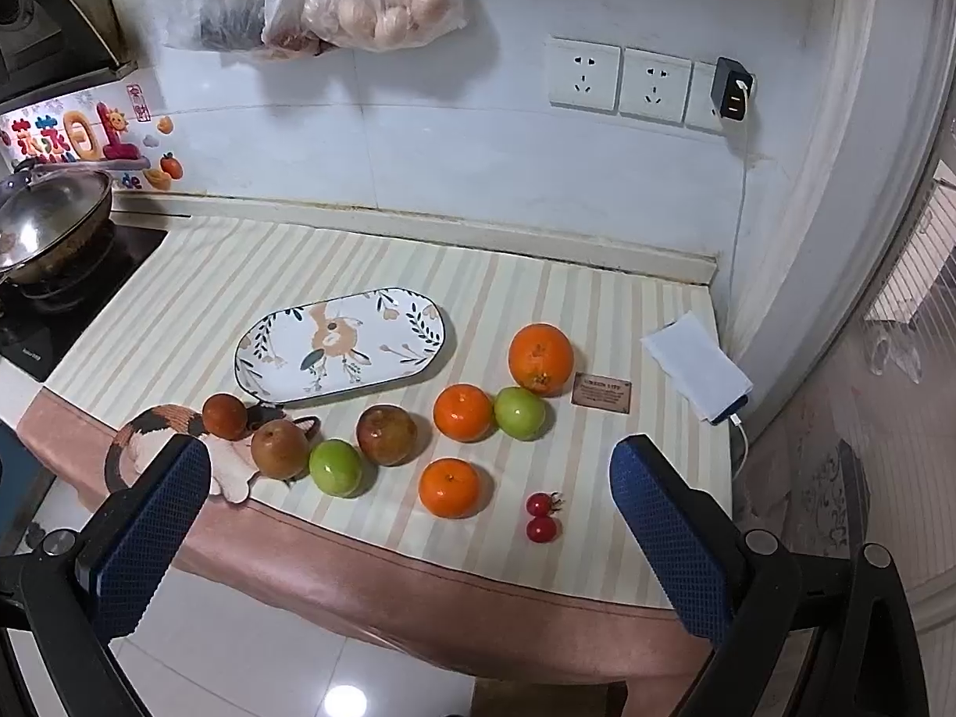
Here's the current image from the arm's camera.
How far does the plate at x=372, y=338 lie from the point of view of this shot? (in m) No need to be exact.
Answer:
Its depth is about 0.64 m.
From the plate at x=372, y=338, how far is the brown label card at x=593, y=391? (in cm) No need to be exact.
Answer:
approx 29 cm
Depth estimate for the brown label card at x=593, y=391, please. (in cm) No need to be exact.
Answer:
55 cm or so.
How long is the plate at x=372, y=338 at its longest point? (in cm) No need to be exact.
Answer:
It measures roughly 28 cm.
